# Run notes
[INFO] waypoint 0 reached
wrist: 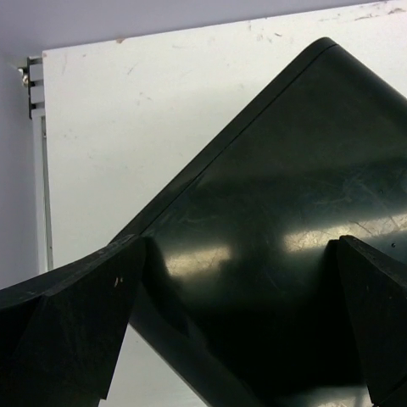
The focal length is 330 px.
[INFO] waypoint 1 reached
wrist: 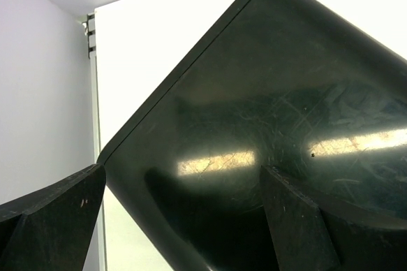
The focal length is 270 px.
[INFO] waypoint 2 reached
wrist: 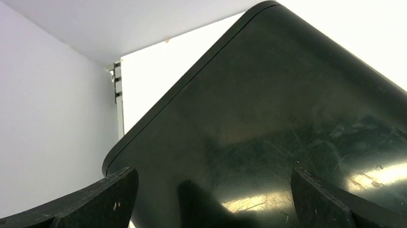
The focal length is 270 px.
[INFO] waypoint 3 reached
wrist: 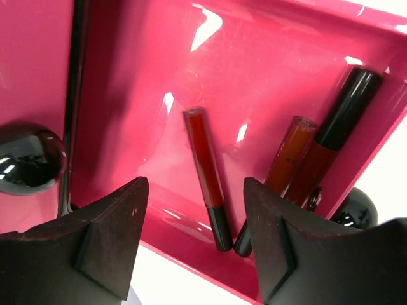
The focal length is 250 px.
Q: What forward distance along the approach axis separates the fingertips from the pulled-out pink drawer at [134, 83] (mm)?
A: 67
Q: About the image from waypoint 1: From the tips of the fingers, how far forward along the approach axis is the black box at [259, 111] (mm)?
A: 31
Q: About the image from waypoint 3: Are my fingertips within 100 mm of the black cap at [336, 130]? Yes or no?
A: Yes
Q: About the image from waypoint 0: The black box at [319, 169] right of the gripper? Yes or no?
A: Yes
